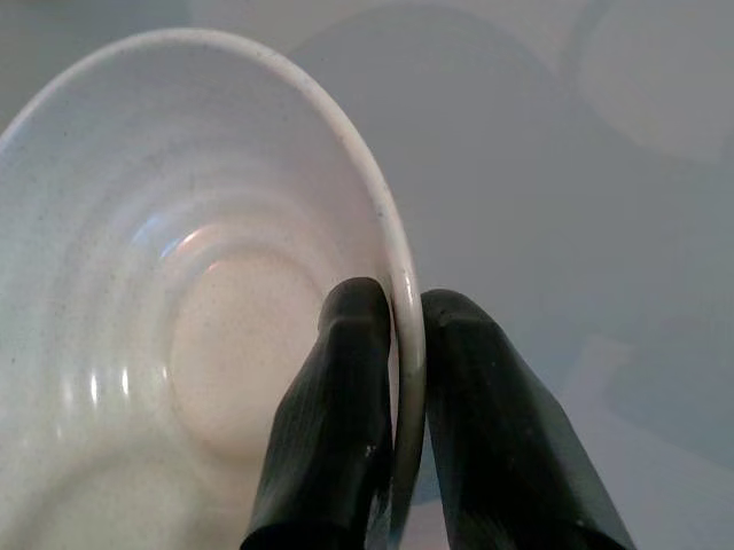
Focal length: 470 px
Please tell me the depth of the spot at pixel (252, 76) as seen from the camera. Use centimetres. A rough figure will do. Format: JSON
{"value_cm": 10}
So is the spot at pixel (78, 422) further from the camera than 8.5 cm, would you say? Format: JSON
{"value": true}
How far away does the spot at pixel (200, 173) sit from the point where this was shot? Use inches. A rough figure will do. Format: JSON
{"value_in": 6}
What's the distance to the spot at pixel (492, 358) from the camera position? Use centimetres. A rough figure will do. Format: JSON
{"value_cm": 7}
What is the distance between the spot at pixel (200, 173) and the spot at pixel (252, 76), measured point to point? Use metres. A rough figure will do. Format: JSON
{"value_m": 0.05}
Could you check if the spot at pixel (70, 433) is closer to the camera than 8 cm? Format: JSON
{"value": false}
